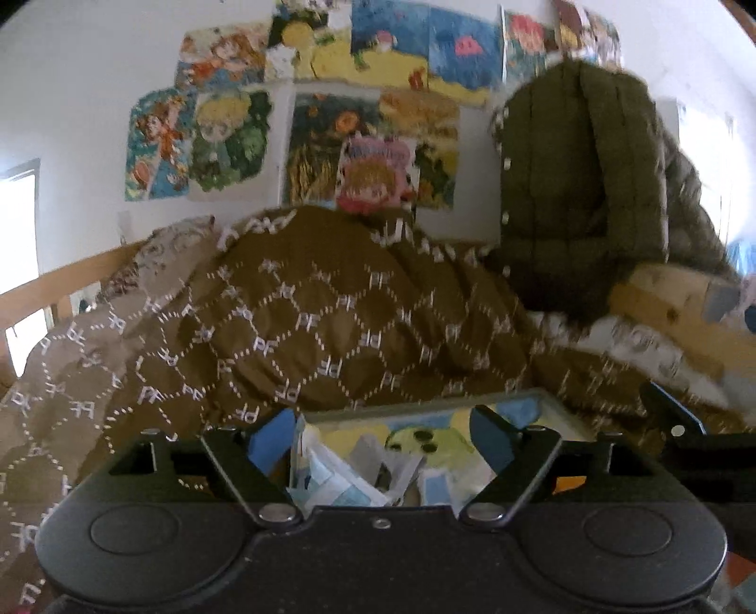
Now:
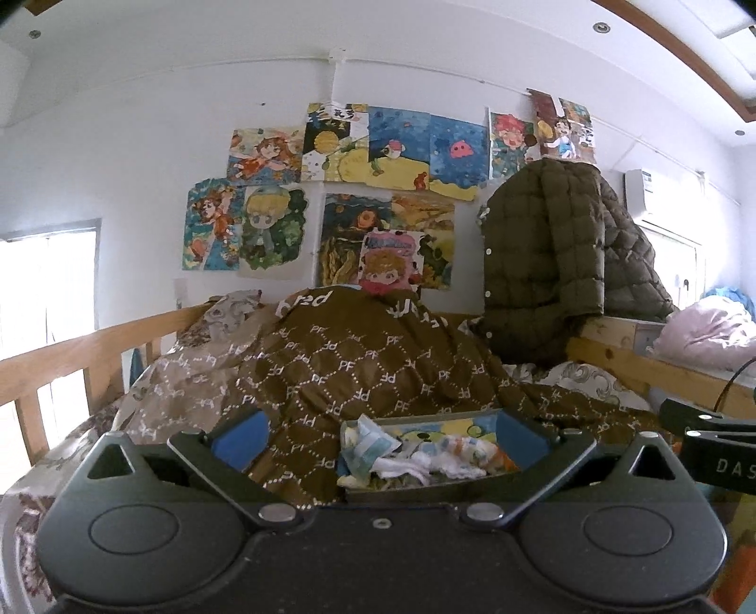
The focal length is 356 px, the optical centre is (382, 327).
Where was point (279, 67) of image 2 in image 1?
out of view
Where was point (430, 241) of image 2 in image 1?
[428, 150]
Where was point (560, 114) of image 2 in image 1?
[585, 23]
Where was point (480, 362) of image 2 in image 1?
[504, 313]
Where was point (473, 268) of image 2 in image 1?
[483, 186]
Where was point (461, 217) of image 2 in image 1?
[468, 123]
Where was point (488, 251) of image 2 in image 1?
[506, 164]
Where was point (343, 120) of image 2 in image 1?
[319, 10]
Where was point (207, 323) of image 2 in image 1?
[136, 266]
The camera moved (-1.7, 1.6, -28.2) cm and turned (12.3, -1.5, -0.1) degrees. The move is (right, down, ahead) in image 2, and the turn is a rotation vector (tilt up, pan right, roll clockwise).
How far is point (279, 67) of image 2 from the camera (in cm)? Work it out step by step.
Same point in image 1: out of view, so can't triangulate
Depth by eye: about 118.8 cm
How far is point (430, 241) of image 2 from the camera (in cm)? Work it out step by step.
Same point in image 1: (428, 150)
Lens distortion: too large to triangulate
Depth by eye: about 137.5 cm
